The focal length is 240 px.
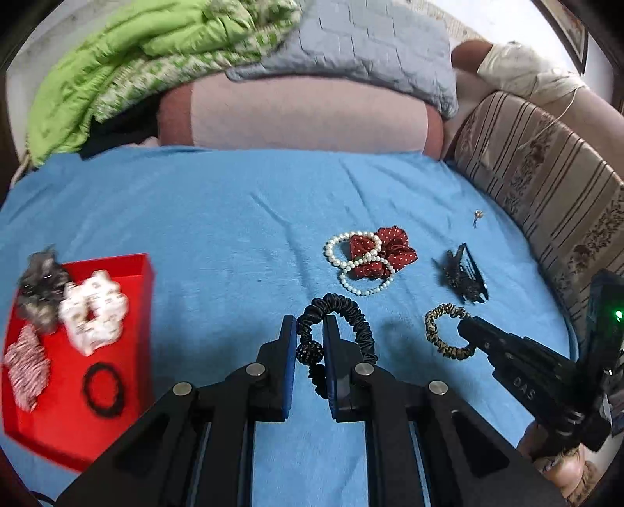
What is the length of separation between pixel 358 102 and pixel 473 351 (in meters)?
0.573

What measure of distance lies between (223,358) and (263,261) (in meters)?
0.126

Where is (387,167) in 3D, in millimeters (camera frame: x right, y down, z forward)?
(179, -218, 512)

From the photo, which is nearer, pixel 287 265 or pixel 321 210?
pixel 287 265

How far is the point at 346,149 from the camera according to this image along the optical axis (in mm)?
558

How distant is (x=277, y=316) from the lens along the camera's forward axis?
242 millimetres

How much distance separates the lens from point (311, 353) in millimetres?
115

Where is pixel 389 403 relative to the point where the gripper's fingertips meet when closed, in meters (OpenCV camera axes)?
(0.024, 0.008, -0.070)

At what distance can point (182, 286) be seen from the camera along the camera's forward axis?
0.242m

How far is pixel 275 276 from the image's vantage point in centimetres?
27.4

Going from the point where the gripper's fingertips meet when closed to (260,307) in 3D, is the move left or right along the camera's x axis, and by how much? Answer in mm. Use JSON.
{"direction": "left", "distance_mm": 52}

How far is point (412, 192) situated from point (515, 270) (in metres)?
0.282

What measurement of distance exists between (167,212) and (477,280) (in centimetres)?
46.5

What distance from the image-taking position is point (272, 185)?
1.287 feet

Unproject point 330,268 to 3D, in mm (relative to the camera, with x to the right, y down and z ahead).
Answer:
(25, 9, 297)

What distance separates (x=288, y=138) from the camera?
0.509 m

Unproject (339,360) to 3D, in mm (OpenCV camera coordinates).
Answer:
(11, 36, 82)

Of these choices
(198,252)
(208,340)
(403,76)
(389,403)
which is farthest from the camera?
(403,76)

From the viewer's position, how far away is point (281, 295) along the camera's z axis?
26.0cm

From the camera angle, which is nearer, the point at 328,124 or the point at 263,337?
the point at 263,337

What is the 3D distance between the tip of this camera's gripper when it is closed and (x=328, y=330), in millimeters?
28

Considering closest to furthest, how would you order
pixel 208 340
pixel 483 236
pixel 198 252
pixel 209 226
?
pixel 208 340
pixel 198 252
pixel 209 226
pixel 483 236

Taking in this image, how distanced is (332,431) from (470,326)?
0.152 meters

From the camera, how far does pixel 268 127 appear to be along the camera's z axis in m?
0.480

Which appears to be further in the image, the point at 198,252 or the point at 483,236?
the point at 483,236

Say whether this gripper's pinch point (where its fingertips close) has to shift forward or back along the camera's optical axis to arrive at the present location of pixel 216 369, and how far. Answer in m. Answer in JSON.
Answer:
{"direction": "forward", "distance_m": 0.063}

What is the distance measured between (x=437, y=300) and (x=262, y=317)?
228 mm
